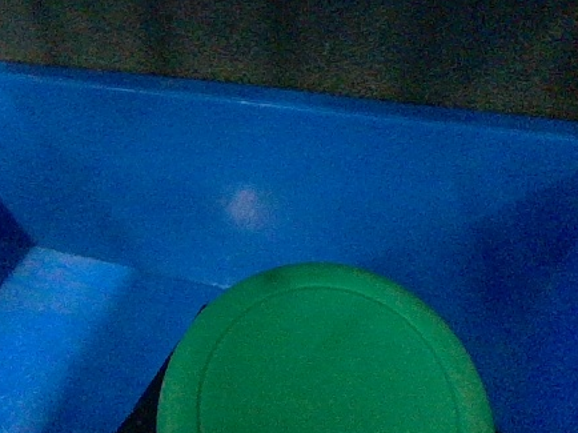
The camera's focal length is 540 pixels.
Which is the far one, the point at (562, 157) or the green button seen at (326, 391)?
point at (562, 157)
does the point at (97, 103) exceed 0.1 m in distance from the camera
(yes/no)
yes
